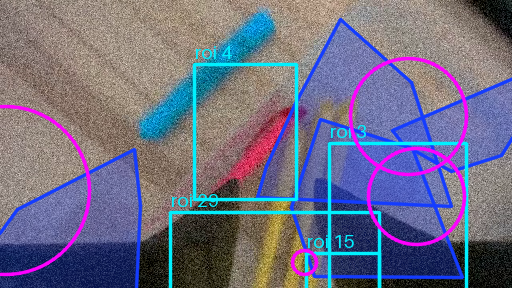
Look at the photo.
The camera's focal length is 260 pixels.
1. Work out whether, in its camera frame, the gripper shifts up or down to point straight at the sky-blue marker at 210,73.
Up.
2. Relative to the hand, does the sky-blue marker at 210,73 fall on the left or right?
Left.
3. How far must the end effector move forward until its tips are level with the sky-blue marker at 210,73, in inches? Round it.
4 inches.
